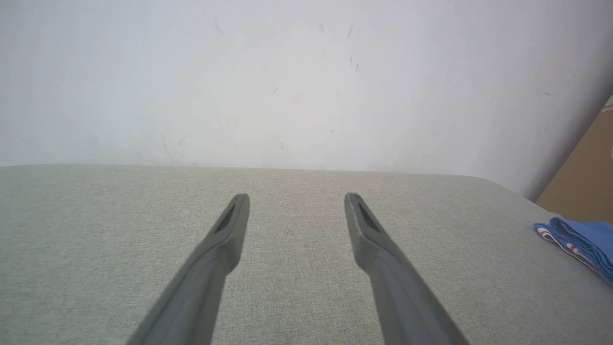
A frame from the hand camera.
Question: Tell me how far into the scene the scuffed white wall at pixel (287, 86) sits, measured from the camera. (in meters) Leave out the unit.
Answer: 0.520

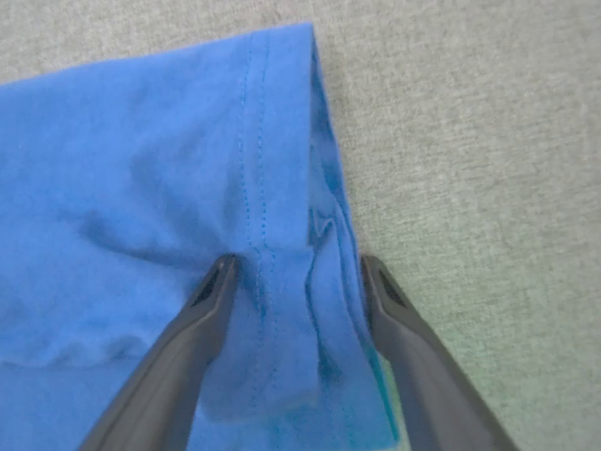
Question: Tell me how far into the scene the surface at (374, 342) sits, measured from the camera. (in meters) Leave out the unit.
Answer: 0.087

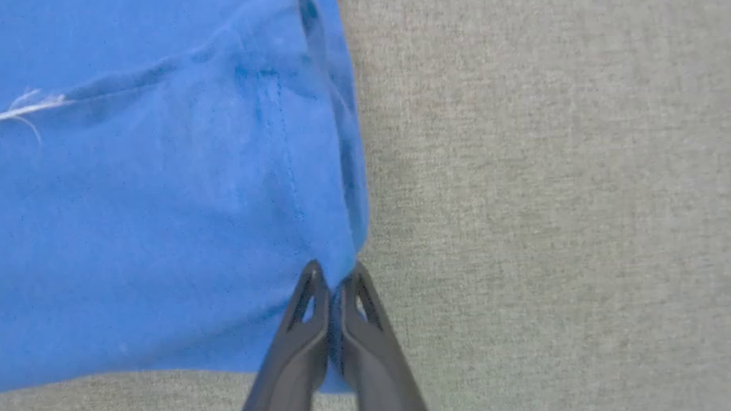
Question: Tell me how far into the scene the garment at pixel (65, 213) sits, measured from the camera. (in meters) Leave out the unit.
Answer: 0.122

